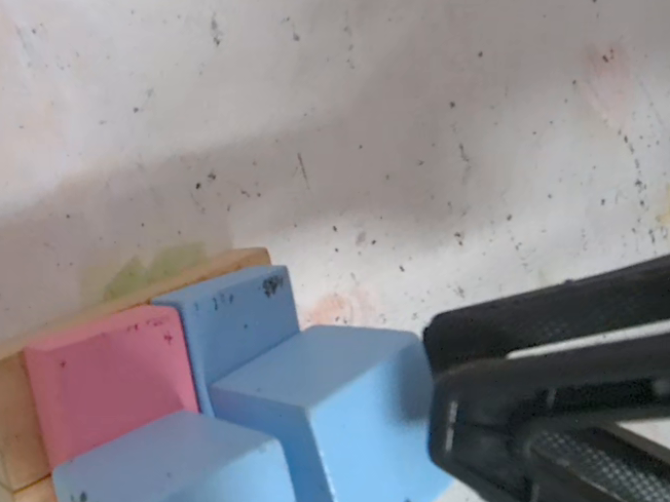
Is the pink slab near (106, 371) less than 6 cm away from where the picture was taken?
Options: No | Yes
No
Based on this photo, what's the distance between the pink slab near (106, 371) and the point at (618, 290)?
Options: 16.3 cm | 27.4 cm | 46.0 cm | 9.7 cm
9.7 cm
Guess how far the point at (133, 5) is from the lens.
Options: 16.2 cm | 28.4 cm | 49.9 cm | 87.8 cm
16.2 cm
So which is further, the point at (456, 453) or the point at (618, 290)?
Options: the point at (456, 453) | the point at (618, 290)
the point at (618, 290)
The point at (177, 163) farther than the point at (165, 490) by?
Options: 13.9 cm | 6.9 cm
6.9 cm
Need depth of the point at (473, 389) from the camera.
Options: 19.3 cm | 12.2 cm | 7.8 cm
12.2 cm
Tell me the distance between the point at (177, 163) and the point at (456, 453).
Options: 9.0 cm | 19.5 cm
9.0 cm
